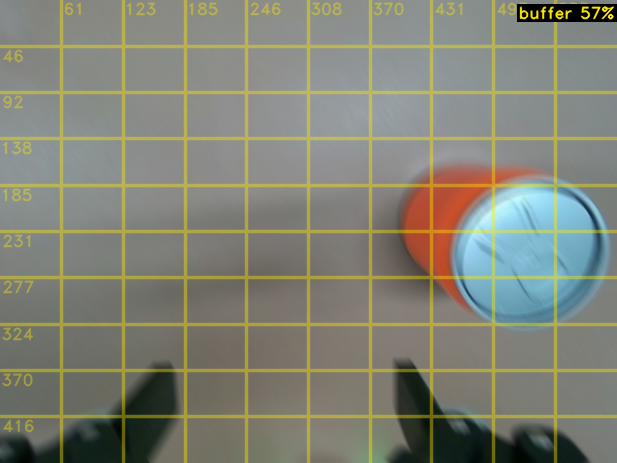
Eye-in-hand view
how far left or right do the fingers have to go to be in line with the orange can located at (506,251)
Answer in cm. Around 22.1cm right.
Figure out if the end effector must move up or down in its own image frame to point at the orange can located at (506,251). Up, in the image.
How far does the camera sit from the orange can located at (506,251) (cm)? It's 39.4cm away.
